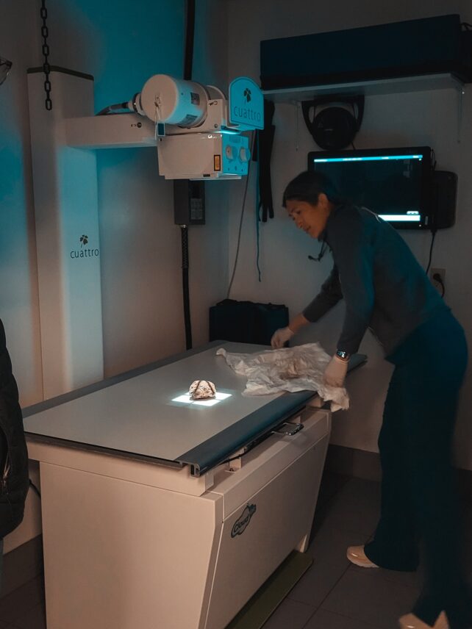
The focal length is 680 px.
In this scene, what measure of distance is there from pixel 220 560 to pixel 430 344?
0.91 metres

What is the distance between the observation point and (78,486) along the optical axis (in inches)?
74.0

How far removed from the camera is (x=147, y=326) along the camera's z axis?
2.98 metres

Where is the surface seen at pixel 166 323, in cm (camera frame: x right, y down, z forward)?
(-32, 4, 312)

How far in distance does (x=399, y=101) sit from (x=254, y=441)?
185 centimetres

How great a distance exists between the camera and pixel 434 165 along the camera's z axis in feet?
9.71

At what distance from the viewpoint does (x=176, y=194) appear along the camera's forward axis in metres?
3.05

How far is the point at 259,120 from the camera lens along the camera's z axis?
2111 mm

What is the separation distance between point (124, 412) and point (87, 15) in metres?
1.48

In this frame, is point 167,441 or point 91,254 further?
point 91,254

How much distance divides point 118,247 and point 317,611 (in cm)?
156

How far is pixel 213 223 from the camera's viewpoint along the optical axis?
3.42 m

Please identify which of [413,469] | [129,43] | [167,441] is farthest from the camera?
[129,43]

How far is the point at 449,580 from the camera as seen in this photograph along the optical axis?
6.75ft

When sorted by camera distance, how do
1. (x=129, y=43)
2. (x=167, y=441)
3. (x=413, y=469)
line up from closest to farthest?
(x=167, y=441) → (x=413, y=469) → (x=129, y=43)

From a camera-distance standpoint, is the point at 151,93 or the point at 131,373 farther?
the point at 131,373

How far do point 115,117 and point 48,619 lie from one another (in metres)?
1.56

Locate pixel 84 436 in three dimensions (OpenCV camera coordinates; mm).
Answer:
(-409, 329, 1837)

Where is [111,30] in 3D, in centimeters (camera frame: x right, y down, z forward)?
(-48, -110, 262)

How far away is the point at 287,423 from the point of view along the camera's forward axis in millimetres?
2125

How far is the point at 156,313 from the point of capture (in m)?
3.04

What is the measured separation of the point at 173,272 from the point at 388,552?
1510 millimetres

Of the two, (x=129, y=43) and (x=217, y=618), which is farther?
(x=129, y=43)
